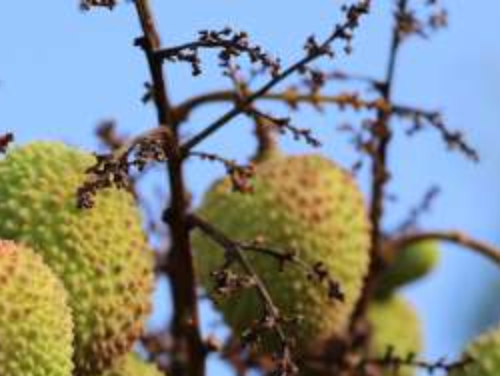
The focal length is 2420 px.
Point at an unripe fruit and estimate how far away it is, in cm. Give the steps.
Pixel: (73, 245)
Endpoints: (13, 151), (137, 339)
Apparent size = √((137 - 13)² + (339 - 151)²) = 225 px
Real size ≈ 3.1 cm
Depth = focal length × real size / apparent size = 2420 × 3.1 / 225 = 33.3 cm
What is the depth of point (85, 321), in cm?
33.0
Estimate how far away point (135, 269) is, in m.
0.336
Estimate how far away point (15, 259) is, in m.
0.318
